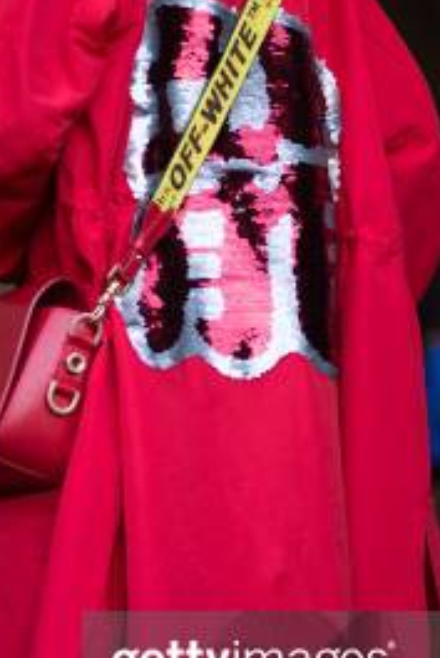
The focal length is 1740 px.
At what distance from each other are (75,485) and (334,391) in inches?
12.6

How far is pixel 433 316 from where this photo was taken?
475 cm

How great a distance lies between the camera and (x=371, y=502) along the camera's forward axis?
1955 millimetres

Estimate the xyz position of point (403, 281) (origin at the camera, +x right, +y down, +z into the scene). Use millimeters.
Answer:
(213, -54, 2031)

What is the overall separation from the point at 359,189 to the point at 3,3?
465 mm

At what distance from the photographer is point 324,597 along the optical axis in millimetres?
1844

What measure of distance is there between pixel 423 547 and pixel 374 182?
43 centimetres

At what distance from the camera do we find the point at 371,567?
1.95 meters

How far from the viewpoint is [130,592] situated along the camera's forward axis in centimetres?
180

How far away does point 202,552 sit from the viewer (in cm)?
182

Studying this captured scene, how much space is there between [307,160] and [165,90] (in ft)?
0.60

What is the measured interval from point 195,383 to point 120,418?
9 centimetres

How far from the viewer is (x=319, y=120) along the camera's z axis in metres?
1.99

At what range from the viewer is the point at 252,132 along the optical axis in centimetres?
193

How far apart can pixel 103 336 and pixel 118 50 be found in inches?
12.2

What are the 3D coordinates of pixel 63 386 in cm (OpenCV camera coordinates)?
(-17, 6, 185)

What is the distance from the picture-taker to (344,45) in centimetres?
209

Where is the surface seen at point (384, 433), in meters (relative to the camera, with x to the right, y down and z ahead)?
(0.19, 0.12, 1.98)
